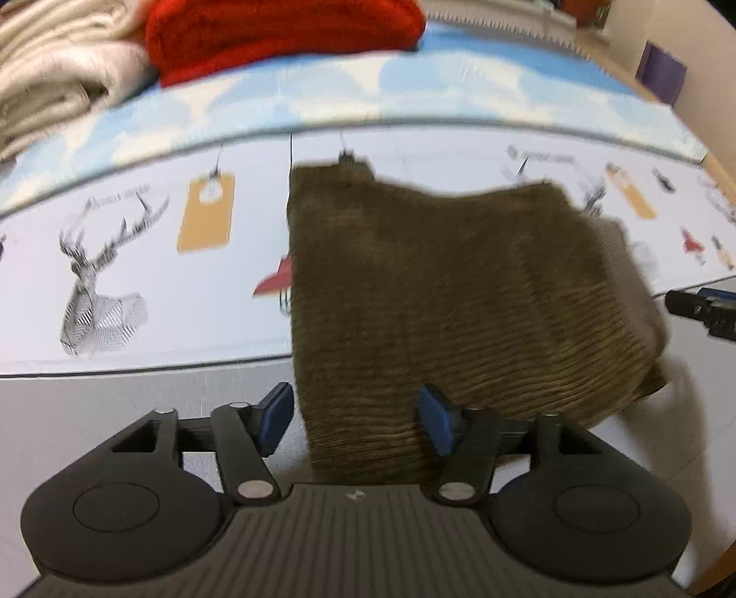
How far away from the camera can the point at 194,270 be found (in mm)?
312

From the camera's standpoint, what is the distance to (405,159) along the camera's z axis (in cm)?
39.9

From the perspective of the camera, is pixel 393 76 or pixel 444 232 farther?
pixel 393 76

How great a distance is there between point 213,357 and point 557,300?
0.935ft

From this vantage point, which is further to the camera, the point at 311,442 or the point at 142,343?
the point at 142,343

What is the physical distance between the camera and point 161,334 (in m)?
0.277

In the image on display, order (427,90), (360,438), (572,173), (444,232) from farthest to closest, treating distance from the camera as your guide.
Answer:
(427,90) → (572,173) → (444,232) → (360,438)

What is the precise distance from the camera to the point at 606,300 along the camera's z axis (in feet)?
0.751

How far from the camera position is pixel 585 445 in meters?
0.070

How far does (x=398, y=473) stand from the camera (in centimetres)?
18.1

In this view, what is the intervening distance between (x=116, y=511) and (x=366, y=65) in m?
0.700

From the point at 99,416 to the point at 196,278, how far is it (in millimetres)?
166

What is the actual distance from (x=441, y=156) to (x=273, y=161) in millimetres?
214

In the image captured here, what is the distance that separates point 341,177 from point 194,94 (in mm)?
494

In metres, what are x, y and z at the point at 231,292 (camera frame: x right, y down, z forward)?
(-0.118, -0.014, 0.300)

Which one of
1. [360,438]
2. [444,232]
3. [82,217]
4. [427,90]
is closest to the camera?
[360,438]

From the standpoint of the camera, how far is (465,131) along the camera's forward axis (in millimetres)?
440

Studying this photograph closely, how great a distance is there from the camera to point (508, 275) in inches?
9.84

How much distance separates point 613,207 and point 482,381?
38.3 centimetres

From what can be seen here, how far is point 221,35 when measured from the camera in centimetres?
47.1

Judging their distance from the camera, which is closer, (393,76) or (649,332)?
(649,332)

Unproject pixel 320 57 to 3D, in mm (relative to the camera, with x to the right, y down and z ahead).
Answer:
(-79, -507, 555)

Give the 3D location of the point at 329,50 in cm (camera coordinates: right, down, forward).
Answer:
(-6.1, -52.8, 55.6)
